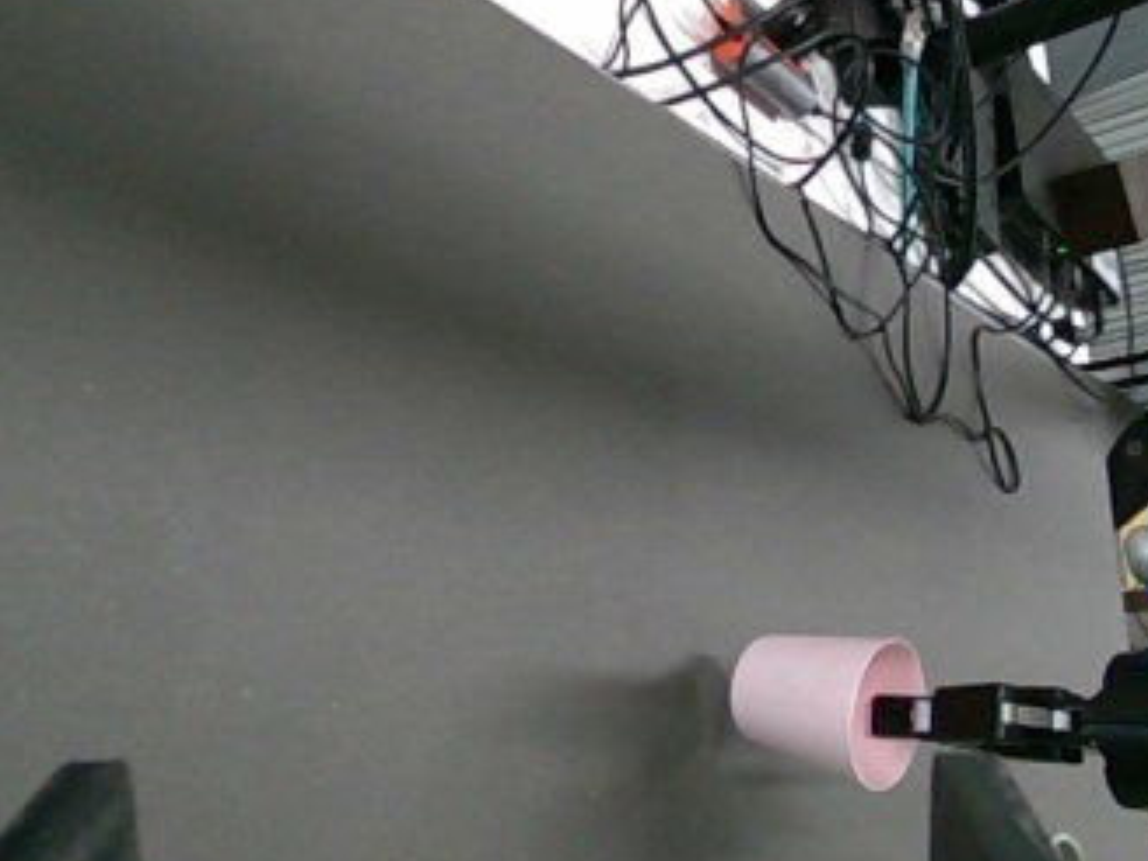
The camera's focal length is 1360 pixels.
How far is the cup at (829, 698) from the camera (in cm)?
67.0
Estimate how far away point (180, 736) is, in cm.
49.1
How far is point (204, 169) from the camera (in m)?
0.56
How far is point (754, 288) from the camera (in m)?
0.89
